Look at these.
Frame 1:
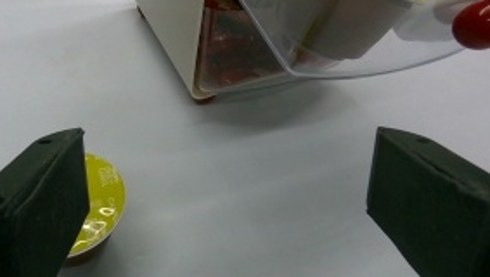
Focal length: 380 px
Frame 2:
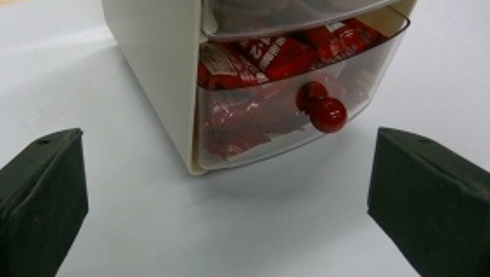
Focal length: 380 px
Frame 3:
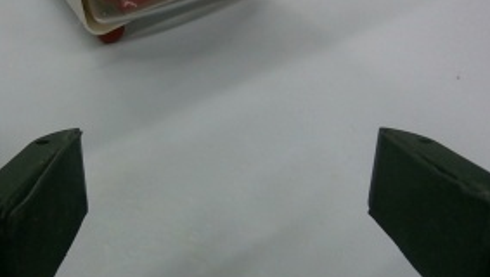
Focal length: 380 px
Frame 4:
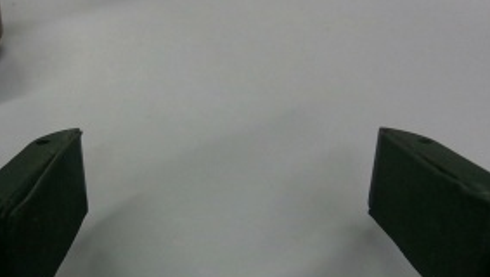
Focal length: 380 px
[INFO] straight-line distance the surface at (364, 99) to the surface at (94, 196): 100 mm
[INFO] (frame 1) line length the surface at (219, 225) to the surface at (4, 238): 145 mm
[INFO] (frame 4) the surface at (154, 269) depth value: 97 mm
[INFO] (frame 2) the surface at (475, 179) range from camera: 77 mm
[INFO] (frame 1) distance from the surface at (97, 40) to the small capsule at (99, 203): 186 mm
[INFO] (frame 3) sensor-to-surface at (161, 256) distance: 136 mm
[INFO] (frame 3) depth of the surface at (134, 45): 208 mm
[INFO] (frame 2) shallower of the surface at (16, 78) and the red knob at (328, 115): the red knob at (328, 115)
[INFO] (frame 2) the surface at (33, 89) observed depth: 252 mm
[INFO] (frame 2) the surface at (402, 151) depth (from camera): 89 mm
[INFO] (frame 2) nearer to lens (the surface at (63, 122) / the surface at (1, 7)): the surface at (63, 122)
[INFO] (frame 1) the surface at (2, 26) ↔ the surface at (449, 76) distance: 380 mm
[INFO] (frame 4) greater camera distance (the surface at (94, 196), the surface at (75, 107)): the surface at (75, 107)
